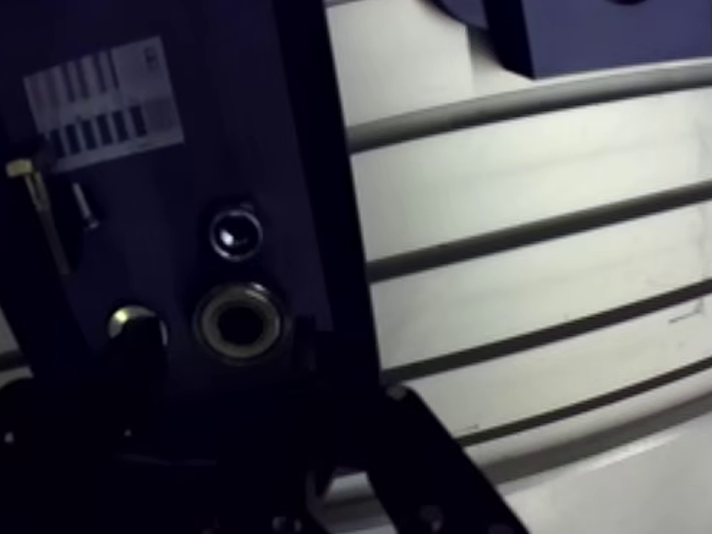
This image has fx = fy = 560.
Of the surface at [163, 88] and the surface at [653, 472], is the latter farther from the camera?
Answer:
Yes.
If I'm looking through this camera, how far away is the surface at [621, 44] in inches?
Answer:
5.8 inches.
Tell me the distance from the viewpoint to the surface at [647, 156]. In inches, please.
Answer:
7.6 inches.
How far from the surface at [653, 472] is the surface at [621, 44] in inches?
Answer:
9.3 inches.
Compute the depth of the surface at [454, 308] in camera coordinates. In inches, please.
Answer:
8.5 inches.
how far between the surface at [647, 156] and the surface at [163, 88]
In inches, please.
Answer:
7.0 inches.
